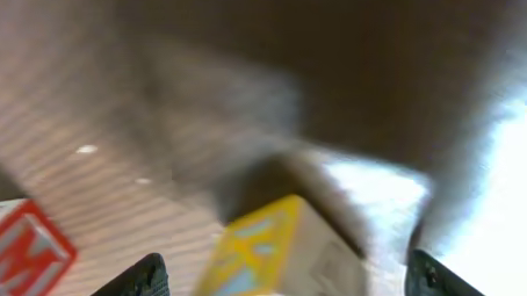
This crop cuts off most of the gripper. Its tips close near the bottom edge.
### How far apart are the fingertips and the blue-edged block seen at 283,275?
Roughly 2.1 cm

